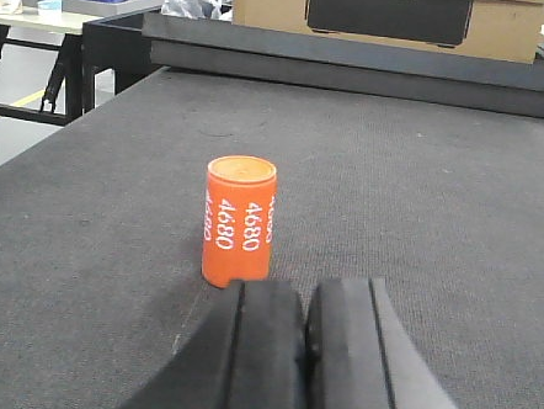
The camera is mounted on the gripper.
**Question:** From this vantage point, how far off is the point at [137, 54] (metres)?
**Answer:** 1.386 metres.

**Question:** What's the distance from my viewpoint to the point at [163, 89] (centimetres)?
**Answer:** Maybe 85.9 centimetres.

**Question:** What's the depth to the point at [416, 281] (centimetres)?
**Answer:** The point at [416, 281] sits about 44.8 centimetres away.

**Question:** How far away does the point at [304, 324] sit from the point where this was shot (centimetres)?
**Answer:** 10.0 centimetres from the camera.

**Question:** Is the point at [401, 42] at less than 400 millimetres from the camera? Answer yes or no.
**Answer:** no

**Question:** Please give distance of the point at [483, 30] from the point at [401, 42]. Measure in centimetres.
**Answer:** Estimated: 12.0 centimetres.

